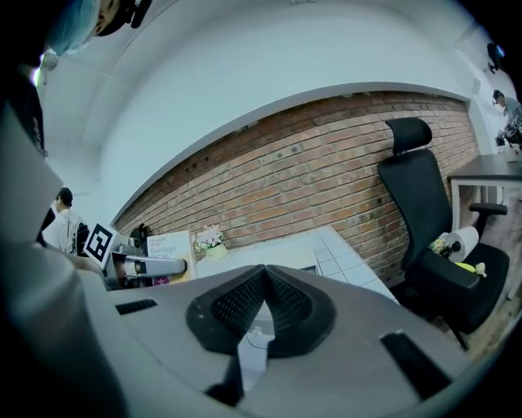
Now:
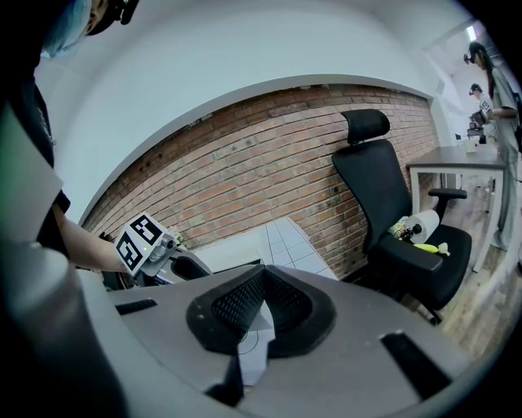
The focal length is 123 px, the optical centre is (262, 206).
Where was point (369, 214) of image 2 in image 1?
[411, 227]
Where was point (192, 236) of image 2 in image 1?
[232, 236]
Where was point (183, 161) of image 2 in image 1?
[230, 165]
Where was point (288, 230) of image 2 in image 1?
[330, 239]
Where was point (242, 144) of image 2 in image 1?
[288, 151]
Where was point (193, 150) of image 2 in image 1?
[240, 155]
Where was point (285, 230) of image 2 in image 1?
[326, 239]
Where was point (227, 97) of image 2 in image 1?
[274, 105]
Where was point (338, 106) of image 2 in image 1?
[380, 114]
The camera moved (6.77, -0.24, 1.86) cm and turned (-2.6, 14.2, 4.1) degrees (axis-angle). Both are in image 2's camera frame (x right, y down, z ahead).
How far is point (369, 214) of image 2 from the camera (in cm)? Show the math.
Match in image 1: (411, 227)
Lens distortion: too large to triangulate
Depth by eye ~ 49.1 cm
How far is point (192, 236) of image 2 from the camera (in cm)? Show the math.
Match in image 1: (232, 236)
Lens distortion: too large to triangulate
Depth by eye ~ 70.1 cm
